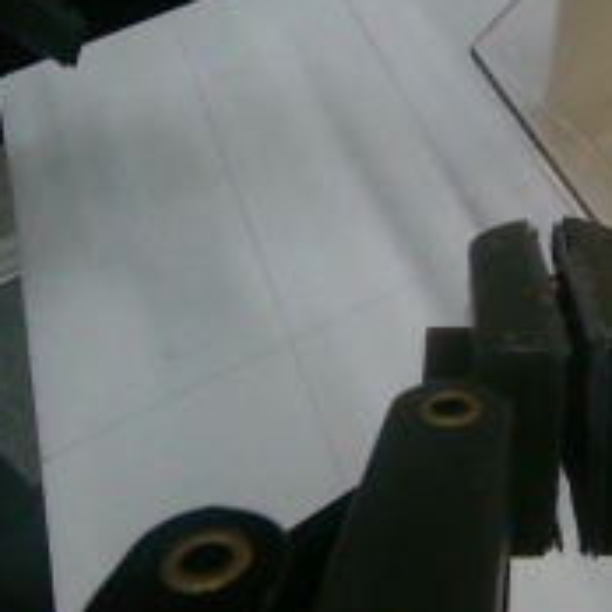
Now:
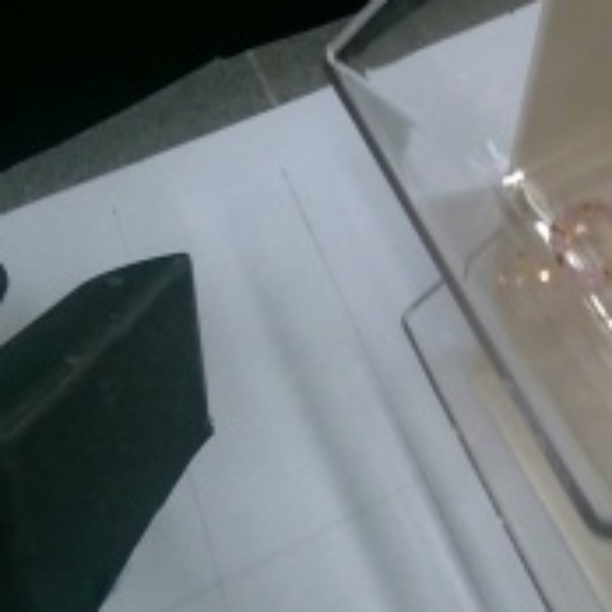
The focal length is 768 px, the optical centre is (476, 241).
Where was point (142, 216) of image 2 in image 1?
[208, 41]
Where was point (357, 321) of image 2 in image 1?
[420, 116]
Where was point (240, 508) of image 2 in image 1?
[309, 276]
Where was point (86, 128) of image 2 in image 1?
hidden
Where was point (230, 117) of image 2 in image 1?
hidden
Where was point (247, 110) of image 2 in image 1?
hidden
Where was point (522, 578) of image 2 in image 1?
hidden
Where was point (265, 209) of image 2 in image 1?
[327, 28]
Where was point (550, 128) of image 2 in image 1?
out of view
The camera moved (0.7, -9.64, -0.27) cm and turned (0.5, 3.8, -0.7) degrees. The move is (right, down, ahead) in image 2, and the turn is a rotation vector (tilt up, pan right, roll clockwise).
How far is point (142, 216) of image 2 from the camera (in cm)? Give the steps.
Match in image 1: (208, 41)
Lens distortion: small
With the camera's turn undone = (208, 41) rotated by (-0.5, -3.8, 0.7) degrees = (153, 39)
Shift in y = 39 - 216 = -177 px
Pixels from centre = 39 - 241 = -202 px
Depth = (focal length × move down - pixels from centre × move ahead) / shift = (768 × (-9.64) - (-202) × (-0.27)) / (-177) = (-7403.52 - 54.54) / (-177) = -7458.06 / (-177) = 42.1 cm
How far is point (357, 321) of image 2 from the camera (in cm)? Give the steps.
Match in image 1: (420, 116)
Lens distortion: small
With the camera's turn undone = (420, 116) rotated by (-0.5, -3.8, 0.7) degrees = (370, 121)
Shift in y = 121 - 321 = -200 px
Pixels from centre = 121 - 241 = -120 px
Depth = (focal length × move down - pixels from centre × move ahead) / shift = (768 × (-9.64) - (-120) × (-0.27)) / (-200) = (-7403.52 - 32.4) / (-200) = -7435.92 / (-200) = 37.2 cm
